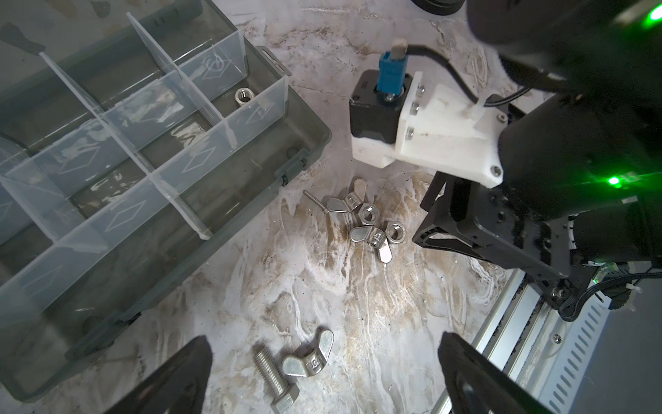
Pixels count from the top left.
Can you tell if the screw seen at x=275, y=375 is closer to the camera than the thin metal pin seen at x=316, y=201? Yes
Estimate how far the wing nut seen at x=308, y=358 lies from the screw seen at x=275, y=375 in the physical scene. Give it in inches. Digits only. 1.3
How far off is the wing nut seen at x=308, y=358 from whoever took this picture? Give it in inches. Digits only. 8.6
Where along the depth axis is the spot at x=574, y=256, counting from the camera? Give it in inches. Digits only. 11.8
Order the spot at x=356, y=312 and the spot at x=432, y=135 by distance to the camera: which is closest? spot at x=432, y=135
